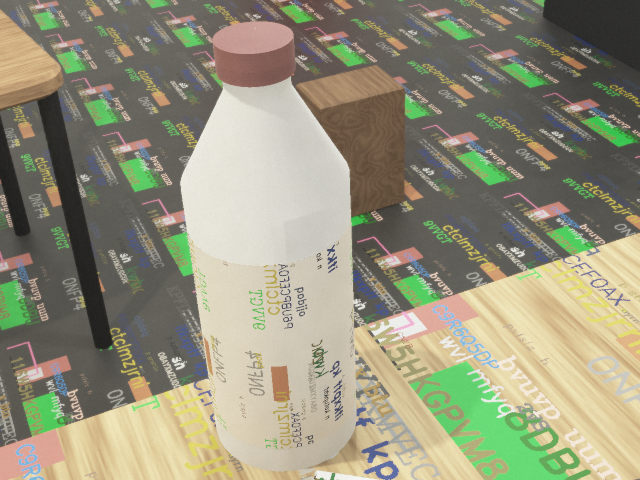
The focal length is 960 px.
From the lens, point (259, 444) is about 430 mm away.
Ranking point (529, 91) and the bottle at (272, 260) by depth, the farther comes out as point (529, 91).
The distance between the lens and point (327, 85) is 1654 mm.
